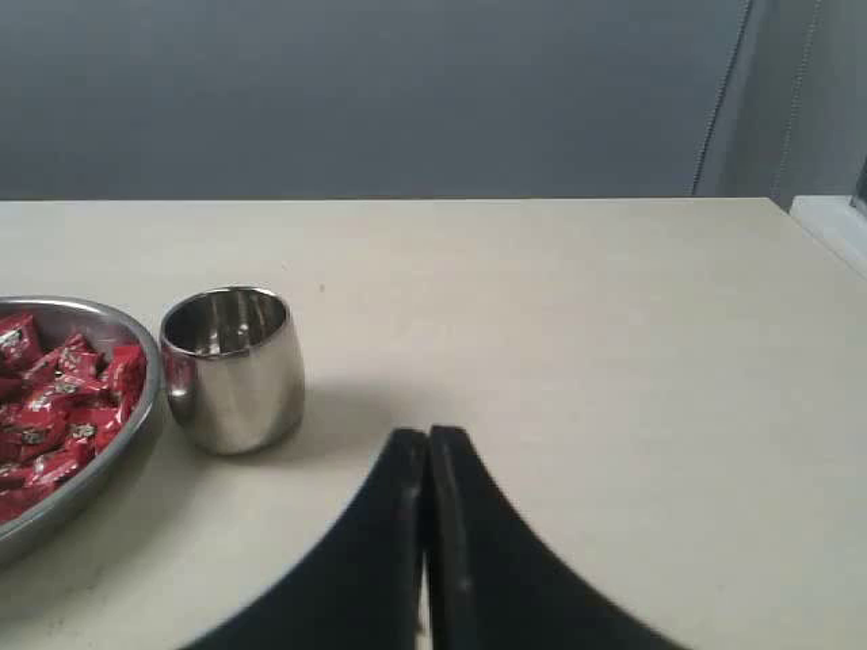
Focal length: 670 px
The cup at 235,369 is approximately 7.1 centimetres in width.
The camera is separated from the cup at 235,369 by 33.5 centimetres.
